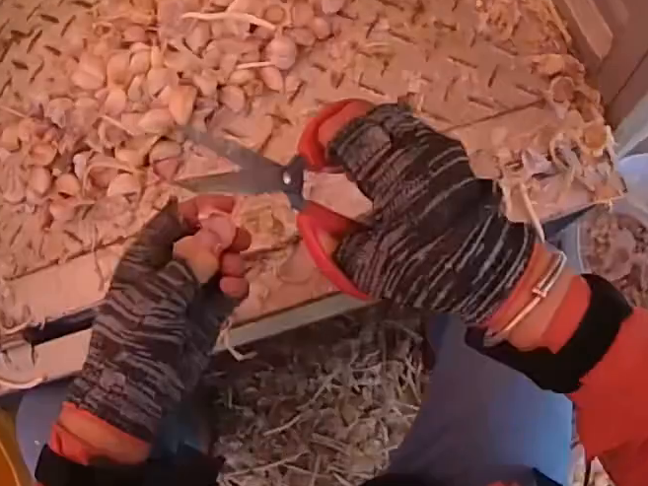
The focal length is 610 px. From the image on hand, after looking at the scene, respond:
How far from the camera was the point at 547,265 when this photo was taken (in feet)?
1.018

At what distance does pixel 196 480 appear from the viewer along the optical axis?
0.369m

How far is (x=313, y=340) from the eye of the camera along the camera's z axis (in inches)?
34.75

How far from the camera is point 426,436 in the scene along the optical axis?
0.521m

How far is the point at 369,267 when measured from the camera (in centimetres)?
31.2

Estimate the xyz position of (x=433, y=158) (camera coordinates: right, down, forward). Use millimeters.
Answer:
(55, -42, 298)

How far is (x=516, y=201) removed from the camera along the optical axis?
48.5 centimetres

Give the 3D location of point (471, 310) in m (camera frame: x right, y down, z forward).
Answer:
(0.076, 0.035, 0.307)

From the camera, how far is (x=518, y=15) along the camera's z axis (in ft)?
1.667

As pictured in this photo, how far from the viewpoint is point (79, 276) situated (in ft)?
1.658

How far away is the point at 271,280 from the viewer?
49.6 cm

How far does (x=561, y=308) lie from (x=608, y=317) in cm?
3.1

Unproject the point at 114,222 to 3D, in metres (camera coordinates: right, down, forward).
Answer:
(-0.183, -0.017, 0.508)
